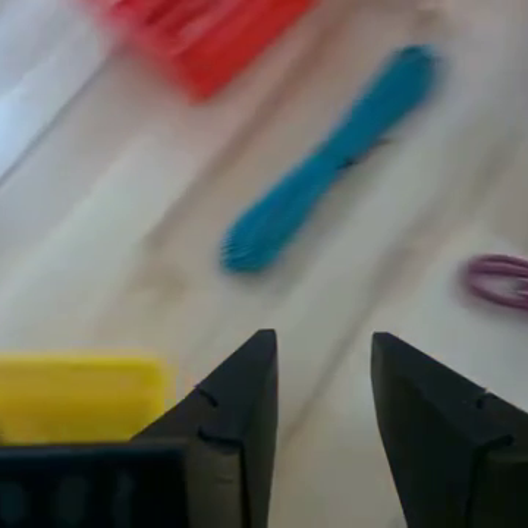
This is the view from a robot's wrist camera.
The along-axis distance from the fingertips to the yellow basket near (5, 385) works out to 6.0 centimeters.
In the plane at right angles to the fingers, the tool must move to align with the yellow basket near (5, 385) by 12.0 centimeters left and 5.0 centimeters down.
